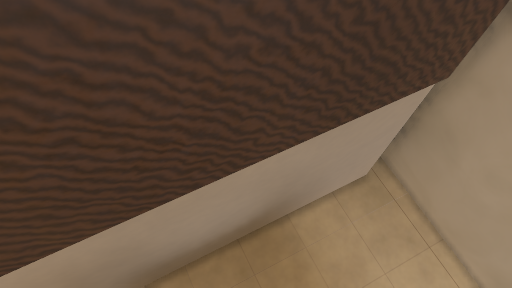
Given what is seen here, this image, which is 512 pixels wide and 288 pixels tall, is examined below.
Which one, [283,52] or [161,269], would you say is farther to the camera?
[161,269]

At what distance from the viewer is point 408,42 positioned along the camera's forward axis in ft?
2.846

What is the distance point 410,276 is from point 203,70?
5.538ft

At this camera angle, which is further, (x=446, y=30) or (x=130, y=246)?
(x=130, y=246)

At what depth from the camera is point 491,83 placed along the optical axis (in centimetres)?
128.2

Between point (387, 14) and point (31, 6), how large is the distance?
0.635 meters

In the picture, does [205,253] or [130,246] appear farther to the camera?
[205,253]

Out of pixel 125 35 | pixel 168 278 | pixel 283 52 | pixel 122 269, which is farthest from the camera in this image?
pixel 168 278

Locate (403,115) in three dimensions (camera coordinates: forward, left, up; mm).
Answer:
(1441, -615, 119)

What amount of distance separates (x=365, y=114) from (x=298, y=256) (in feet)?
3.186

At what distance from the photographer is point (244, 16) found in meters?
0.539

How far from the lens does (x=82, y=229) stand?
33.71 inches

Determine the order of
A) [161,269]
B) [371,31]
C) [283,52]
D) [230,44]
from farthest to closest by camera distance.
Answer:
[161,269] → [371,31] → [283,52] → [230,44]

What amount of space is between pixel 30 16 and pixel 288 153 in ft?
2.909

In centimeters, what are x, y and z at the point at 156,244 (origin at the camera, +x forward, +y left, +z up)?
(129.4, 37.2, -37.6)

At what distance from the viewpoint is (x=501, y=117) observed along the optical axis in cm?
129.8

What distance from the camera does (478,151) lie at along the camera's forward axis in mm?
1452

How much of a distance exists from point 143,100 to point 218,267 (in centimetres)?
137.8

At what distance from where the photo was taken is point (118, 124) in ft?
1.983

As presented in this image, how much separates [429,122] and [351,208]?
628 mm

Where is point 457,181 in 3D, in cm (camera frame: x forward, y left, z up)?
(162.5, -94.7, -17.6)

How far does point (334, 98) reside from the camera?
3.044 feet

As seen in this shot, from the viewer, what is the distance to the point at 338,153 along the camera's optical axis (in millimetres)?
1443
